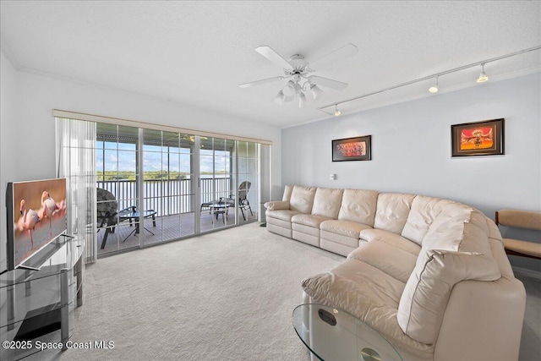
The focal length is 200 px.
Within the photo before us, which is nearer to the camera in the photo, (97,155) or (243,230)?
(97,155)

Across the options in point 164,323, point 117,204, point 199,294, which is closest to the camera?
point 164,323

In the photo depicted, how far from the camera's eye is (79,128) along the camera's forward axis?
9.17 feet

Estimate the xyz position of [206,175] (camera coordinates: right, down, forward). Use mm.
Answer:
(-1366, -109, 4289)

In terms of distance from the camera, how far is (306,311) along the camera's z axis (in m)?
1.44

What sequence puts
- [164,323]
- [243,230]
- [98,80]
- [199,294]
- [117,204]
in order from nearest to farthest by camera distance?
[164,323]
[199,294]
[98,80]
[117,204]
[243,230]

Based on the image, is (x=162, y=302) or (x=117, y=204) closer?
(x=162, y=302)

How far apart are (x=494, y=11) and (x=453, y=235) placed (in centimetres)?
178

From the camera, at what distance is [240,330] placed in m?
1.70

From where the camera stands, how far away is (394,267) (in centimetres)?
190

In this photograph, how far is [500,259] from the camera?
1185 millimetres

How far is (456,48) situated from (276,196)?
4377mm

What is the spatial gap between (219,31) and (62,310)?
8.59 feet

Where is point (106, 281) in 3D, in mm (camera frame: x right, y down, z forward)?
(-1963, 1211, 2393)

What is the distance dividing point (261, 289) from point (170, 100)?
3378 mm

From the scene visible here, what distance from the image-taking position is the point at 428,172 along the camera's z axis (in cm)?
324

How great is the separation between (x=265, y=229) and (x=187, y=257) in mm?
1937

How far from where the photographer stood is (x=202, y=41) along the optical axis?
1.93 m

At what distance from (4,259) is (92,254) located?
98 cm

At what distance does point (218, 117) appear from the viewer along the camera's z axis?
4.30 meters

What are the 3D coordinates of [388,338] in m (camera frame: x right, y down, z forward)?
(0.68, 0.91, 1.16)

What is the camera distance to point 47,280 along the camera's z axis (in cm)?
217

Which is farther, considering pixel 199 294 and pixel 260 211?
pixel 260 211
